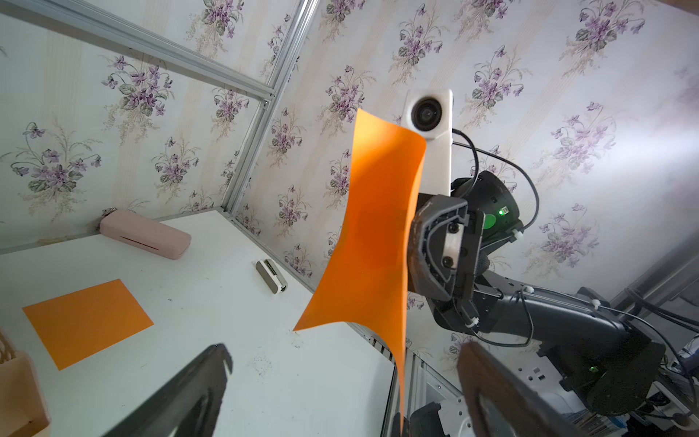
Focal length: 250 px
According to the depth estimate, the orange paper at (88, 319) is 39.8 cm from the camera.
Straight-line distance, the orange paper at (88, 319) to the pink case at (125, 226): 20.6 cm.
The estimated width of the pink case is 6.8 cm.
